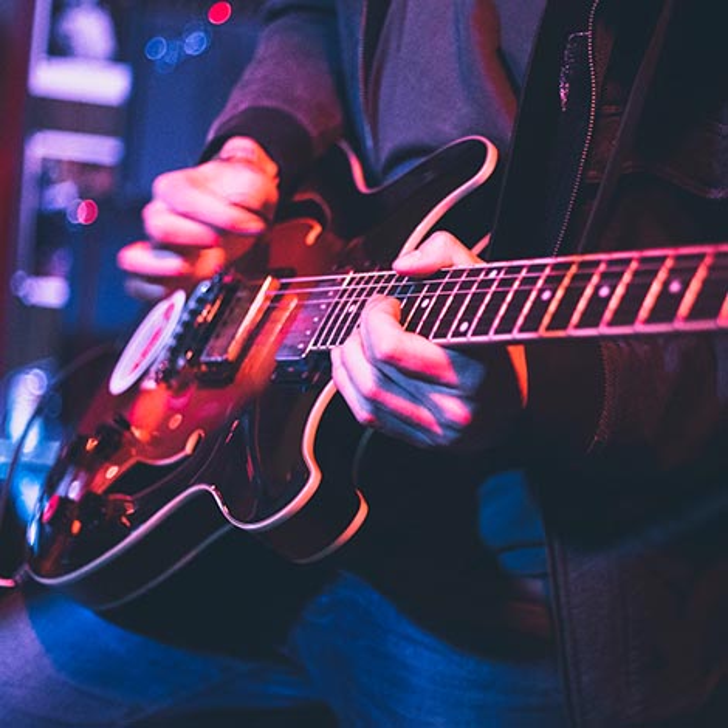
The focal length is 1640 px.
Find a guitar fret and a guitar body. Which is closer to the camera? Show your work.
Guitar fret: at (635, 290), depth ≈ 88.1 cm
Guitar body: at (240, 398), depth ≈ 117.3 cm
Depths: 88.1 < 117.3
Closer to the camera: guitar fret
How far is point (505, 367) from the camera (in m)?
0.971
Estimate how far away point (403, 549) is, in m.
1.189
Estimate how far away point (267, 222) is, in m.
1.337
